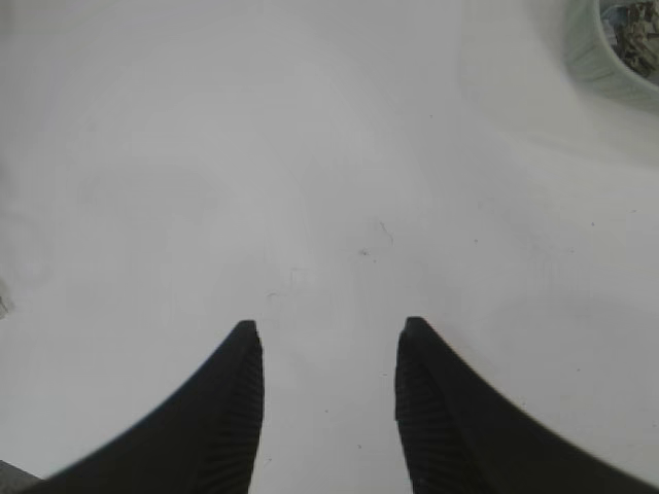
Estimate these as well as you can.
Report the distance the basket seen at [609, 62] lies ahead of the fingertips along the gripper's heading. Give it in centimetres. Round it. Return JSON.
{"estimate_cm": 9}
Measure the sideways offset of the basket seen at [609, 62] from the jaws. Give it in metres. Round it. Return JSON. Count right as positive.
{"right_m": 0.10}
